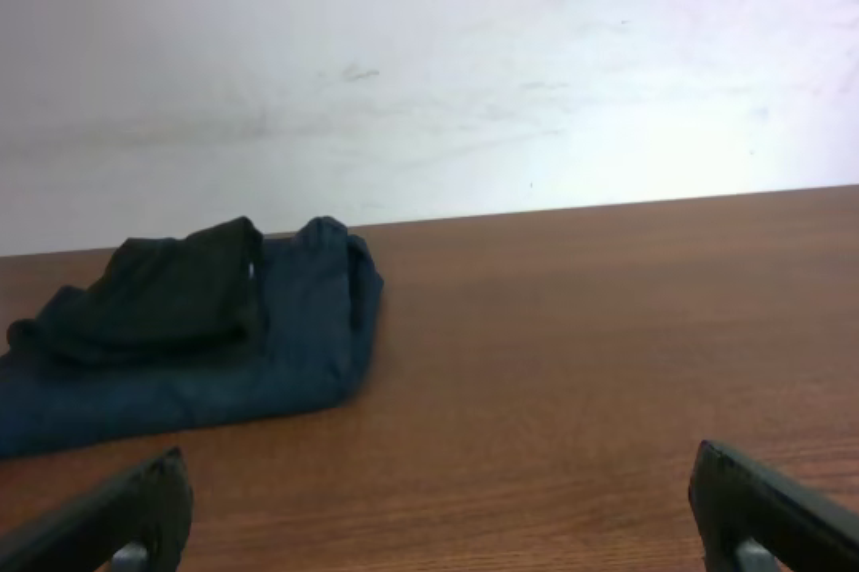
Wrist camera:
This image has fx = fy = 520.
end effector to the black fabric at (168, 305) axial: 10.2 in
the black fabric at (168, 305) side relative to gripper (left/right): Left
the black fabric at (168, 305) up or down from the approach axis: Down
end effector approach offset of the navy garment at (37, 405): 7.2 in
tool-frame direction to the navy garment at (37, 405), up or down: Down
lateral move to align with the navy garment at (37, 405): Left by 10.0 in
